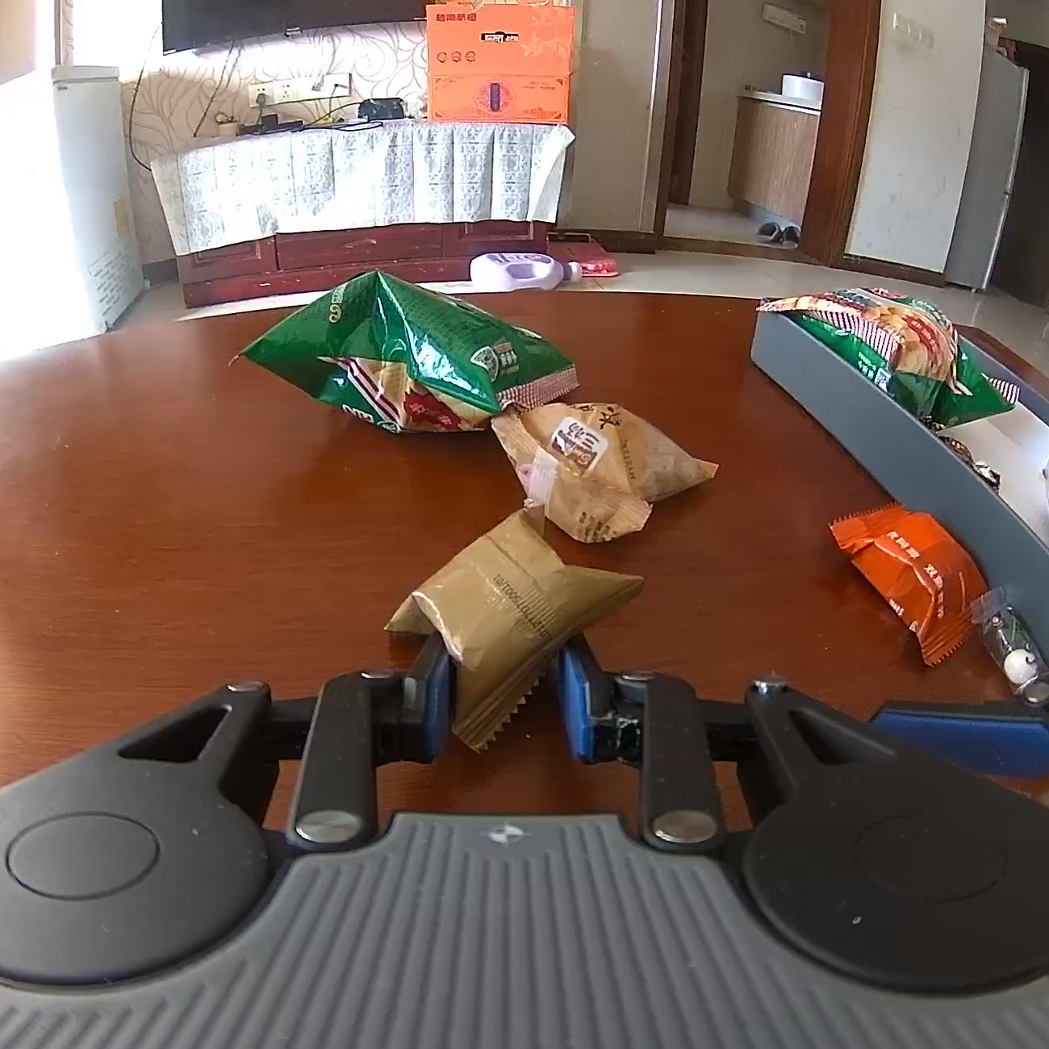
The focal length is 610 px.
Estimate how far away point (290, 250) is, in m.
1.65
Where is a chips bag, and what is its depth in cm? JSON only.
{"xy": [597, 464], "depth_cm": 20.2}
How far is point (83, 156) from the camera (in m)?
1.21
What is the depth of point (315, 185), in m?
1.52
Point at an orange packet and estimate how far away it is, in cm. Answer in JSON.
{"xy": [897, 548], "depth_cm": 19.2}
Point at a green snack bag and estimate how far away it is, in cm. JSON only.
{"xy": [399, 355], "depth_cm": 24.2}
